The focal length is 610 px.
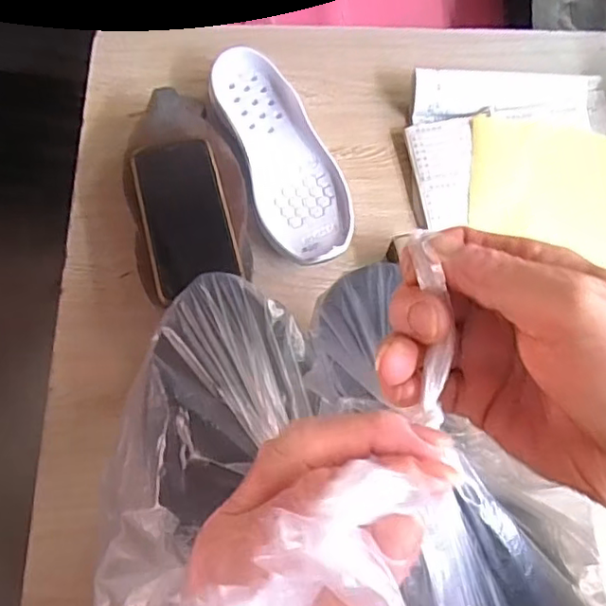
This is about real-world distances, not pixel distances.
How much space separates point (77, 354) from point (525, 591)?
1.482 feet

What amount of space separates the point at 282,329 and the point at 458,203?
37.4 cm

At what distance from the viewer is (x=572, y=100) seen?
2.224 ft

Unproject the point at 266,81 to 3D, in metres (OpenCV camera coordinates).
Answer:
(-0.040, -0.244, 0.669)

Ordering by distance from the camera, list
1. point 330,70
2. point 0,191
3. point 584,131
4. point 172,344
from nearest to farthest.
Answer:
1. point 172,344
2. point 584,131
3. point 330,70
4. point 0,191

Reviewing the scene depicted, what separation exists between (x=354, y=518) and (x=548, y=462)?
0.11m

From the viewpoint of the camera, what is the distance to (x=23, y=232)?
141.4 cm

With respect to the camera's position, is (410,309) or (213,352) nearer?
(410,309)

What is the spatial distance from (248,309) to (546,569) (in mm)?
191

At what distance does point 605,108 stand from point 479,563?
63.5 centimetres

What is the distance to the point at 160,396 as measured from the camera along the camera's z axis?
31.8 cm

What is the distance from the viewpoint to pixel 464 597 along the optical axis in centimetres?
24.0

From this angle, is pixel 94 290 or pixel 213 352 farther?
pixel 94 290

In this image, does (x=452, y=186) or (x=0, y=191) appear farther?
(x=0, y=191)

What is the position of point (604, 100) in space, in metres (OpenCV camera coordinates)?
(0.351, -0.235, 0.705)

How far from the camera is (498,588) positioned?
24.1 cm

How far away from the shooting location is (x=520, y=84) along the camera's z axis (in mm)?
685

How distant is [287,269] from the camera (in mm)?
613

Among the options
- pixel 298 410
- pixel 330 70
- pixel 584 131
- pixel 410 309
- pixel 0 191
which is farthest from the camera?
pixel 0 191

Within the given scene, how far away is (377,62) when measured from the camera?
72.7 centimetres

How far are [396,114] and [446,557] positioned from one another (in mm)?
560

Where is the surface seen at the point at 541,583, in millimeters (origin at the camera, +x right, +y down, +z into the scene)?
(97, 115, 247)

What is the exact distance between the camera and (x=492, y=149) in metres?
0.66
